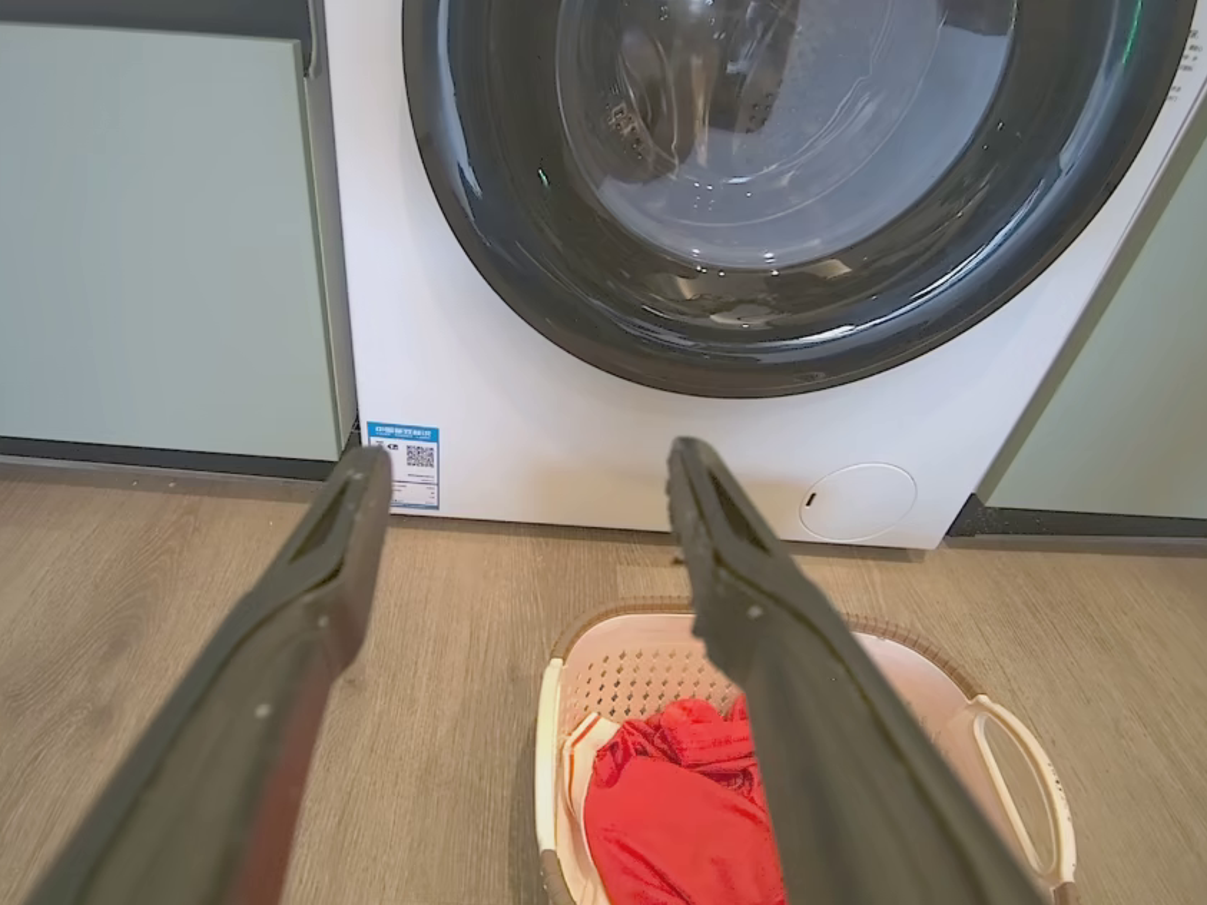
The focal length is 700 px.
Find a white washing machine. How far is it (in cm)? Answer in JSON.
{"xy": [758, 118], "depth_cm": 49.7}
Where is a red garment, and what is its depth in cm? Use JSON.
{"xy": [675, 805], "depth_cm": 46.8}
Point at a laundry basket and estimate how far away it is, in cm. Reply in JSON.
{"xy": [630, 665], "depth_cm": 50.4}
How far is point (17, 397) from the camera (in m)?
0.645
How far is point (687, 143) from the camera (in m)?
0.507
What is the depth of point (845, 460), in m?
0.659
